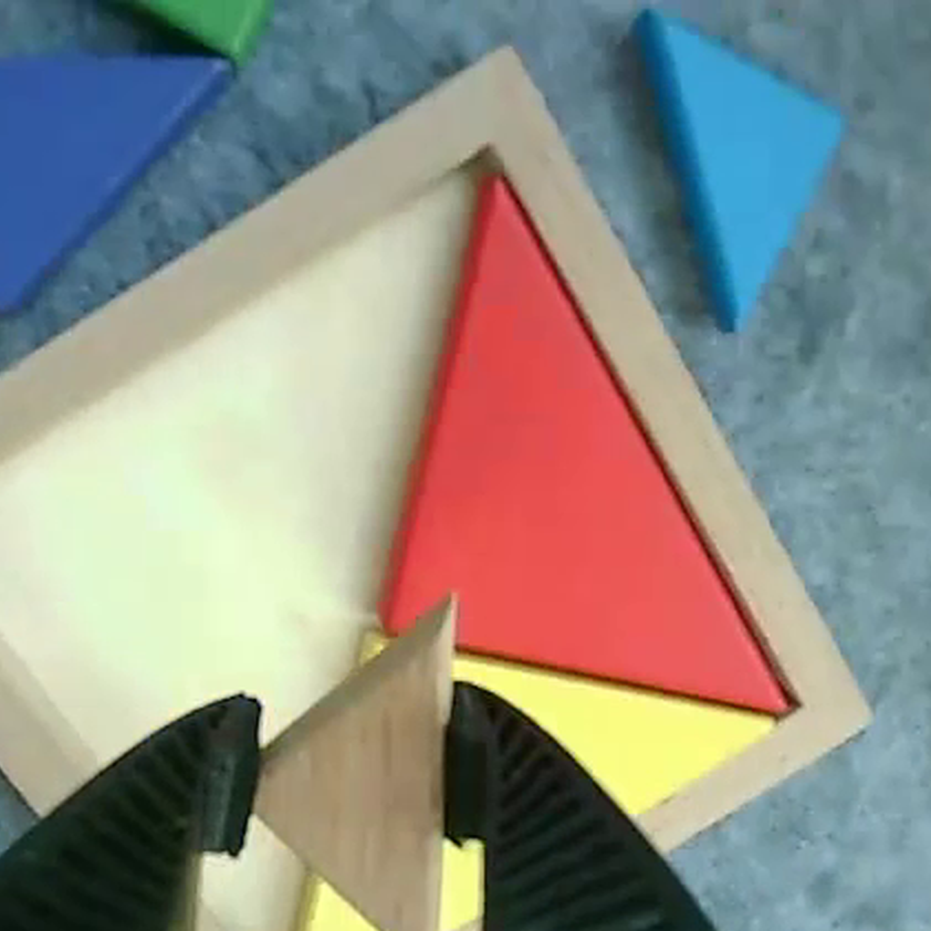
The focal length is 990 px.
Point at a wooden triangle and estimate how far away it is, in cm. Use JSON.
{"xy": [365, 786], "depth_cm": 11.3}
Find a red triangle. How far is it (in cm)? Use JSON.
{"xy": [556, 509], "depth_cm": 15.2}
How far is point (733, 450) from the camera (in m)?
0.164
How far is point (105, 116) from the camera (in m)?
0.137
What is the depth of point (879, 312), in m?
0.162
